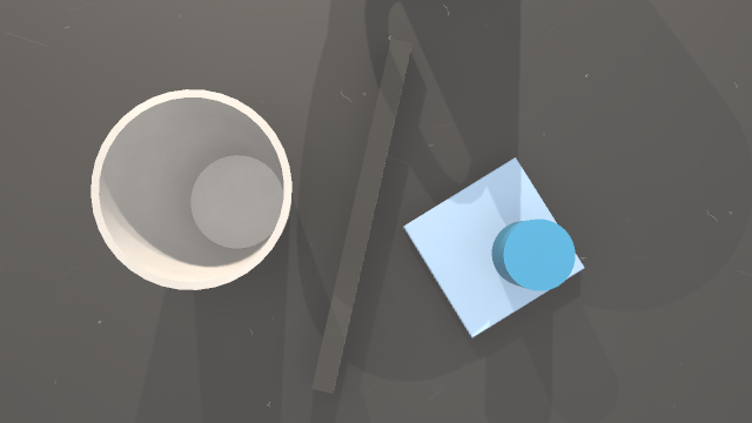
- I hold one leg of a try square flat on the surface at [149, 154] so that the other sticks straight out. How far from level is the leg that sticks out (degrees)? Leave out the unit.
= 7
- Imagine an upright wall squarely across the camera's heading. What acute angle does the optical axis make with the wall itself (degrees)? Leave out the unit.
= 2
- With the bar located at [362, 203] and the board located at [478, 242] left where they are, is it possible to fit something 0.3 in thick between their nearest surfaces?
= yes
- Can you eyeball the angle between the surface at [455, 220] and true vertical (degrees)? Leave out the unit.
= 90
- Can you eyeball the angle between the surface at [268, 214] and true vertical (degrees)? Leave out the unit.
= 90
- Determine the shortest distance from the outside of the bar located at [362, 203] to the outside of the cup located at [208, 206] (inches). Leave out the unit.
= 1.1
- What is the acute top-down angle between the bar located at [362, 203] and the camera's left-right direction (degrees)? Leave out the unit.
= 77
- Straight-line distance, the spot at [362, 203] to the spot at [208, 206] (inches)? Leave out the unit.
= 3.1
